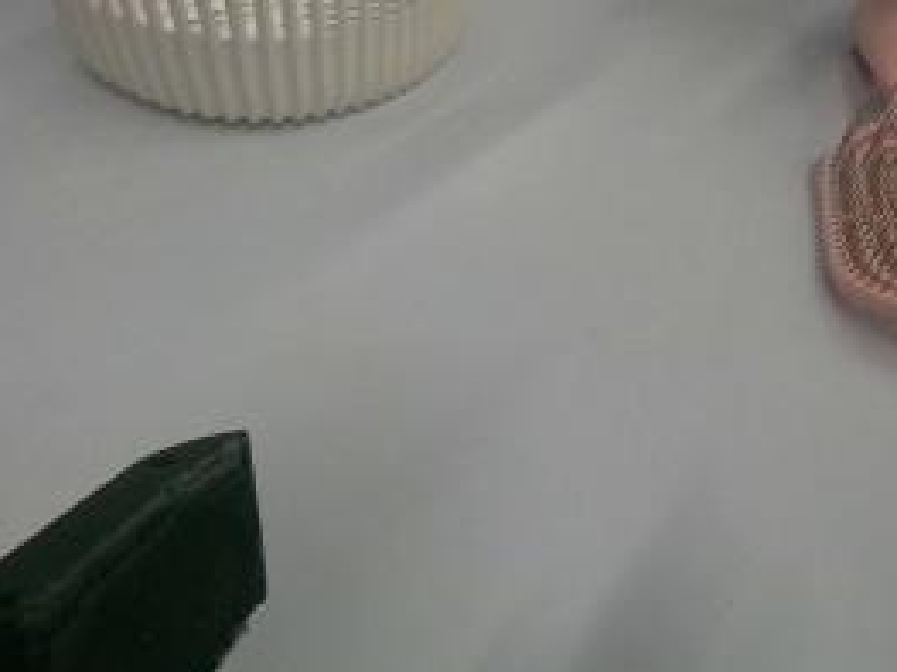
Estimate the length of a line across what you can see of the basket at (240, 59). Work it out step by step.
True size ≈ 11.7 cm
Edges: (86, 61), (441, 61)
Size in the image = 441 - 86 = 355 px
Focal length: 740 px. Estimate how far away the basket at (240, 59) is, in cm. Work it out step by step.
Depth = focal length · true size / size in the image = 740 · 11.7 / 355 = 24.4 cm
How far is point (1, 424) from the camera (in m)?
0.170
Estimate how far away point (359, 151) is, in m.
0.254
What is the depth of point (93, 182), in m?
0.224
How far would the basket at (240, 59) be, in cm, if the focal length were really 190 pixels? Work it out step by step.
Depth = focal length · true size / size in the image = 190 · 11.7 / 355 = 6.3 cm
